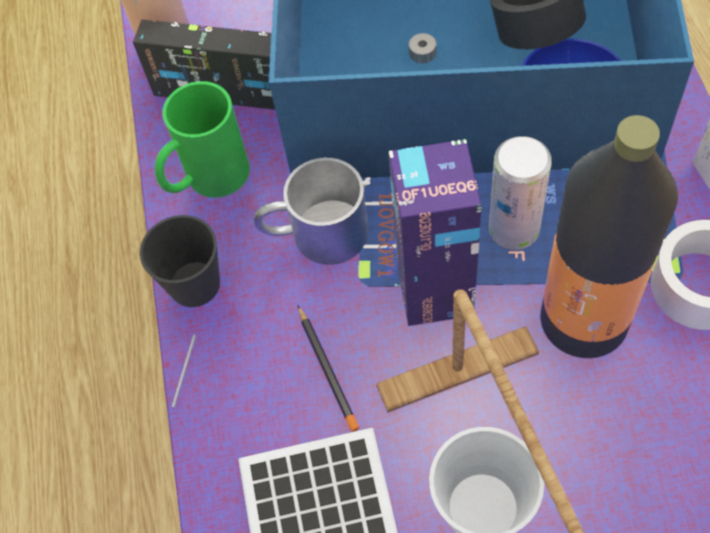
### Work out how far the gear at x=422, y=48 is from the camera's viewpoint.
115.7cm

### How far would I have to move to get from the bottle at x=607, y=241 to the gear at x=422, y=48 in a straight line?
45.6cm

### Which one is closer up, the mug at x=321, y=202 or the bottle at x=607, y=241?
the bottle

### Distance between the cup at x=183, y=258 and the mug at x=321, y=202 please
16.0cm

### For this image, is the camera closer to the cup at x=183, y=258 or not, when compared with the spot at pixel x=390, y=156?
no

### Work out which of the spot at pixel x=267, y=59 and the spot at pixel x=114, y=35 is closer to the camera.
the spot at pixel x=267, y=59

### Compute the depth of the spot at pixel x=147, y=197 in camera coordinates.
111.0cm

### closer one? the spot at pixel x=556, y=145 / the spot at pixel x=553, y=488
the spot at pixel x=553, y=488

